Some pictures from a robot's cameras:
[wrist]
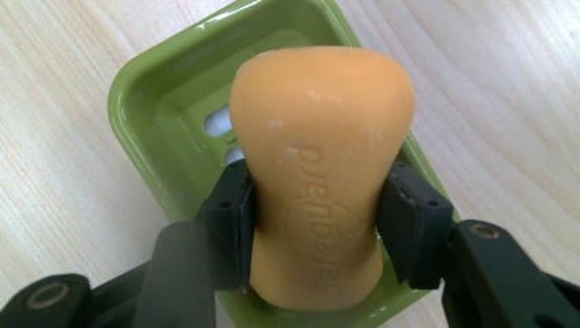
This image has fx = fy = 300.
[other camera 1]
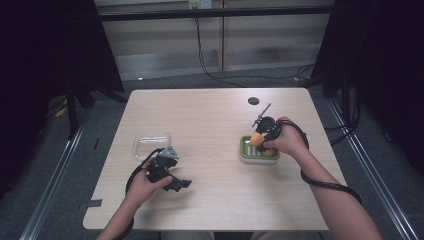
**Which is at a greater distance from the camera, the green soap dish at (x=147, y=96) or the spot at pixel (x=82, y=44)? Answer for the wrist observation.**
The spot at pixel (x=82, y=44).

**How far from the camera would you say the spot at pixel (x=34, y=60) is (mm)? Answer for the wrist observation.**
Around 133 millimetres.

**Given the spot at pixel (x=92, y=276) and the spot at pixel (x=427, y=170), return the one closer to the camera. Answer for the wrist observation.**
The spot at pixel (x=427, y=170).

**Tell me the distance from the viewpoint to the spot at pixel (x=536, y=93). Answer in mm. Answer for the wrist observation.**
Around 155 millimetres.

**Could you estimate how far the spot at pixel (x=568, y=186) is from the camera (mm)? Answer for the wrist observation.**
Around 156 millimetres.

